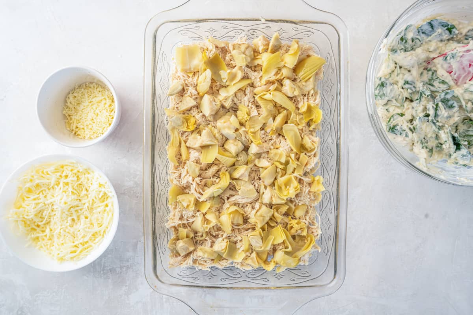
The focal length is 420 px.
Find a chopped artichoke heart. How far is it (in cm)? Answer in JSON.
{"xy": [233, 88], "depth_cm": 48.8}
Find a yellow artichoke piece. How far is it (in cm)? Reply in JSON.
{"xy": [173, 146], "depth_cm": 49.4}
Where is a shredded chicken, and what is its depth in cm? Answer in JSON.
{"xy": [255, 153], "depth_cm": 49.4}
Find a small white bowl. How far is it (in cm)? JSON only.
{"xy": [58, 100], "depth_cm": 52.6}
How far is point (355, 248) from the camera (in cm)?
56.9
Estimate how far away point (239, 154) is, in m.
0.496
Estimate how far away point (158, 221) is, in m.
0.525
